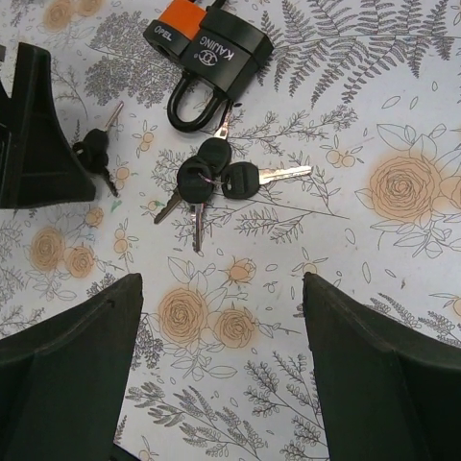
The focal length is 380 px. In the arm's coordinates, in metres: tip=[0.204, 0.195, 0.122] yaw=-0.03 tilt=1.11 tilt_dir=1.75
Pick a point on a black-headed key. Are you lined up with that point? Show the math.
Black-headed key: at (196, 186)
Where the gripper would land if it went straight down: (287, 293)
Offset right in the image ≈ -0.058 m
Offset up in the image ≈ 0.074 m
Image right, in the arm's axes = (cos(yaw), sin(yaw)) = (cos(-0.03), sin(-0.03)) = (1.000, -0.030)
Image up, in the arm's axes = (-sin(yaw), cos(yaw)) = (0.030, 1.000)
Move = offset right · image right + offset up · image up = -0.058 · (1.000, -0.030) + 0.074 · (0.030, 1.000) = (-0.056, 0.076) m
New position = tip + move = (0.204, 0.195) + (-0.056, 0.076) = (0.148, 0.271) m
Distance to move = √((-0.056)² + 0.076²) = 0.094 m
Lined up (within 0.02 m)? 0.094 ≥ 0.02, so no
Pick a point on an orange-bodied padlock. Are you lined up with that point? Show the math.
Orange-bodied padlock: at (170, 33)
Where the gripper would land if it went straight down: (287, 293)
Offset right in the image ≈ -0.077 m
Offset up in the image ≈ 0.197 m
Image right, in the arm's axes = (cos(yaw), sin(yaw)) = (cos(-0.03), sin(-0.03)) = (1.000, -0.030)
Image up, in the arm's axes = (-sin(yaw), cos(yaw)) = (0.030, 1.000)
Move = offset right · image right + offset up · image up = -0.077 · (1.000, -0.030) + 0.197 · (0.030, 1.000) = (-0.071, 0.199) m
New position = tip + move = (0.204, 0.195) + (-0.071, 0.199) = (0.133, 0.394) m
Distance to move = √((-0.071)² + 0.199²) = 0.211 m
Lined up (within 0.02 m)? 0.211 ≥ 0.02, so no
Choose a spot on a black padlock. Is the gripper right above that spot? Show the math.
Black padlock: at (228, 50)
Where the gripper would land if it went straight down: (287, 293)
Offset right in the image ≈ -0.029 m
Offset up in the image ≈ 0.168 m
Image right, in the arm's axes = (cos(yaw), sin(yaw)) = (cos(-0.03), sin(-0.03)) = (1.000, -0.030)
Image up, in the arm's axes = (-sin(yaw), cos(yaw)) = (0.030, 1.000)
Move = offset right · image right + offset up · image up = -0.029 · (1.000, -0.030) + 0.168 · (0.030, 1.000) = (-0.024, 0.169) m
New position = tip + move = (0.204, 0.195) + (-0.024, 0.169) = (0.180, 0.364) m
Distance to move = √((-0.024)² + 0.169²) = 0.171 m
Lined up (within 0.02 m)? 0.171 ≥ 0.02, so no
